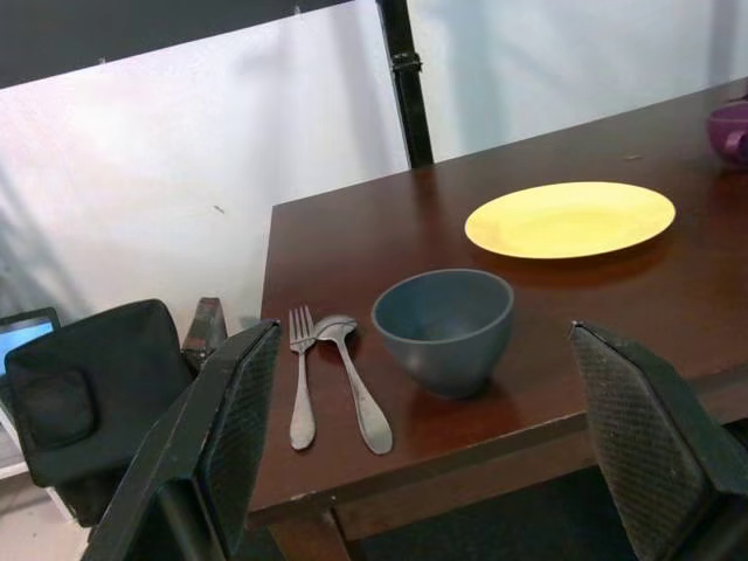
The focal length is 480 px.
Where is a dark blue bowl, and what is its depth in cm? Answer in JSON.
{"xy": [443, 330], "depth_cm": 34.3}
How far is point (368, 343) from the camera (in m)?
0.394
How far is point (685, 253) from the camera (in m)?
0.399
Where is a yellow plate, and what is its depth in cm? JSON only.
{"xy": [568, 219], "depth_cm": 51.3}
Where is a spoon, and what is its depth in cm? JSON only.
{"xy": [354, 383], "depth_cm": 34.2}
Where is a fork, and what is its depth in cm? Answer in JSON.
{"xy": [302, 379], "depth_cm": 36.7}
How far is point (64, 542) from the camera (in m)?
1.079
